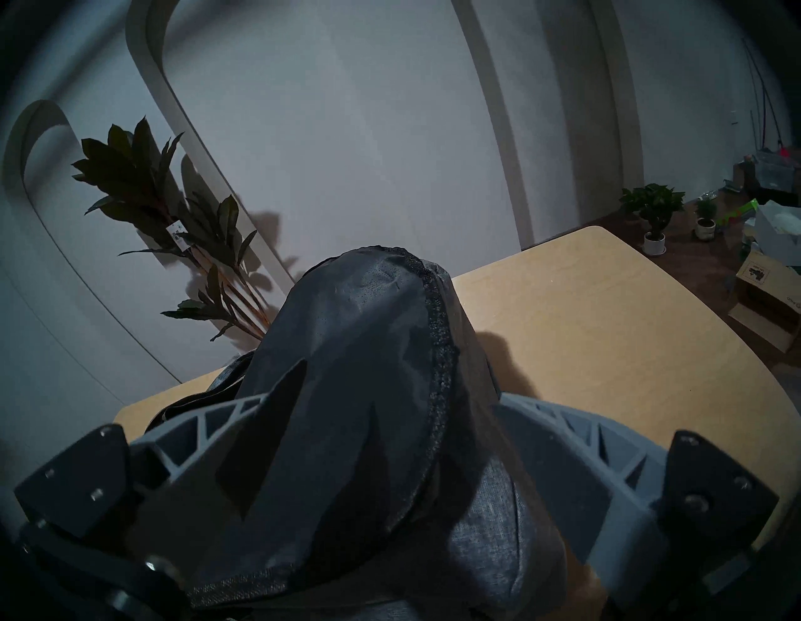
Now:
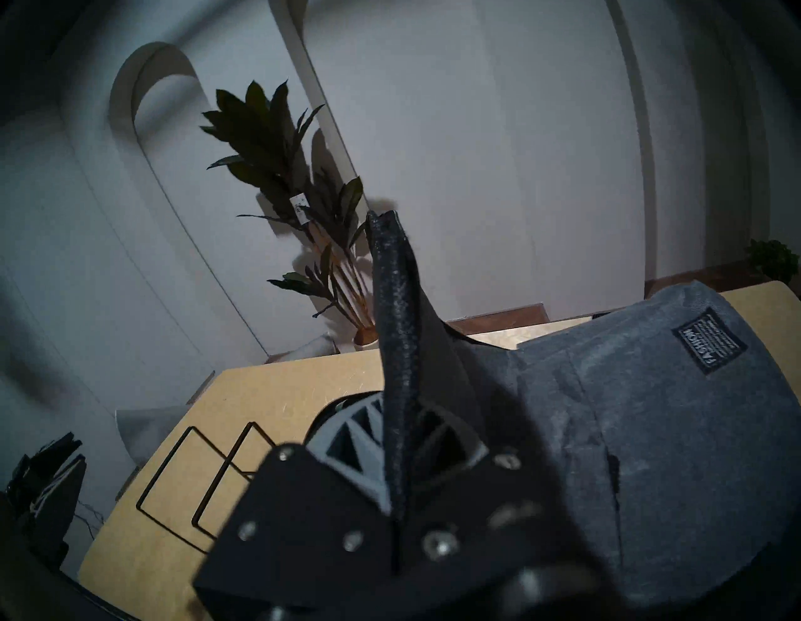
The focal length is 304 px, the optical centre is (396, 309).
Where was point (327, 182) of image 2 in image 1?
[201, 205]
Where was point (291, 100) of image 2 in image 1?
[155, 132]
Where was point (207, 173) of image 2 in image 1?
[86, 218]
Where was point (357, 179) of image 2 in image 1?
[231, 197]
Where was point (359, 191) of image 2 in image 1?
[234, 208]
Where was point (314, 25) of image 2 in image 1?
[172, 54]
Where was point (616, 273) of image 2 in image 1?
[492, 247]
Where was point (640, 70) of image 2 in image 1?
[489, 52]
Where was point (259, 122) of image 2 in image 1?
[124, 160]
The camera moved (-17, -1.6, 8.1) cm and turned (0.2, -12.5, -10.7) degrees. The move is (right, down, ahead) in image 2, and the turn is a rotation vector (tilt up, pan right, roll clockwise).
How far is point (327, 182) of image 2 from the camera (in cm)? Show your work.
Match in image 1: (201, 205)
Lens distortion: too large to triangulate
Estimated depth ≈ 137.5 cm
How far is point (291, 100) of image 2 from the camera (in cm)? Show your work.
Match in image 1: (155, 132)
Lens distortion: too large to triangulate
Estimated depth ≈ 123.7 cm
